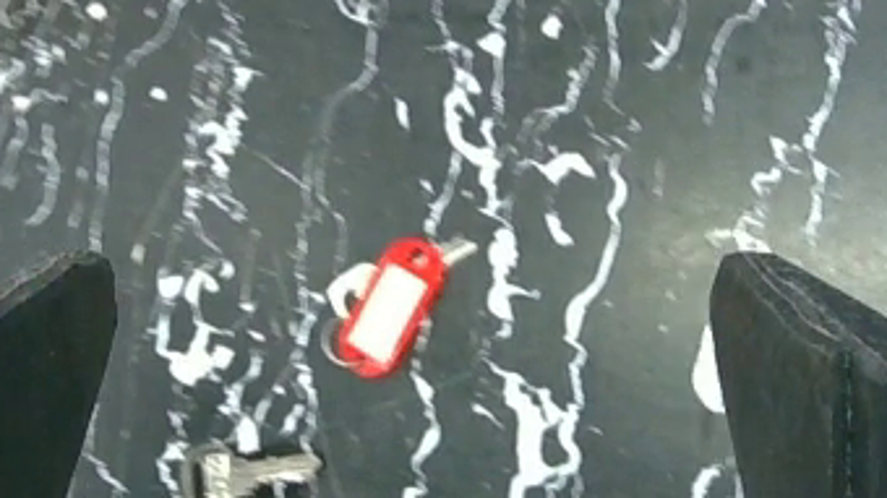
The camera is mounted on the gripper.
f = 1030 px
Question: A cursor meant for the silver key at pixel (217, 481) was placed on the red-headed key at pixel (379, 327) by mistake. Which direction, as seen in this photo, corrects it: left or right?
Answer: left

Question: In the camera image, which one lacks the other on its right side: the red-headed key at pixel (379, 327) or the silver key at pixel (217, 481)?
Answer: the red-headed key

